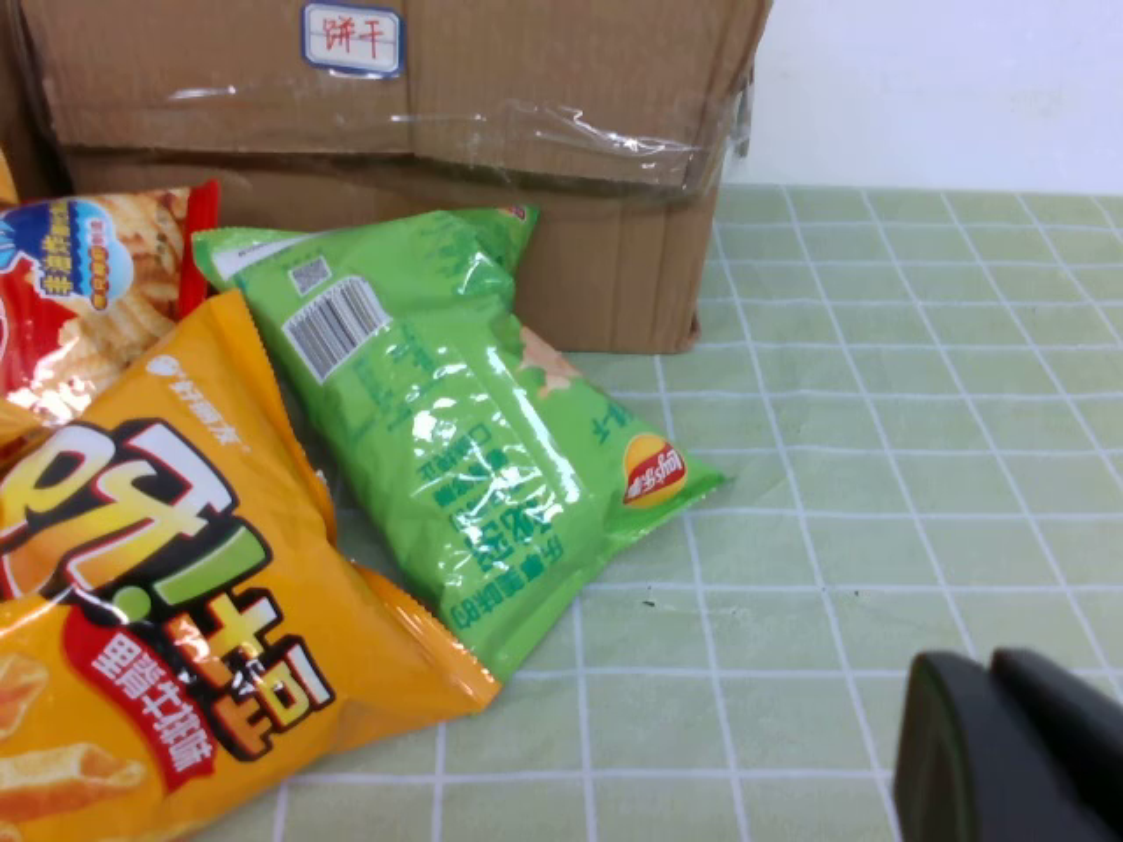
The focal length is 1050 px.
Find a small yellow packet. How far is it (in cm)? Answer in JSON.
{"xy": [193, 644], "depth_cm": 29.3}
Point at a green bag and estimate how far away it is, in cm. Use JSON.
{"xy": [504, 478], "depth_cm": 36.5}
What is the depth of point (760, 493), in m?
0.45
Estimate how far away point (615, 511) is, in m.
0.38
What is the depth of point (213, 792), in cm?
30.0
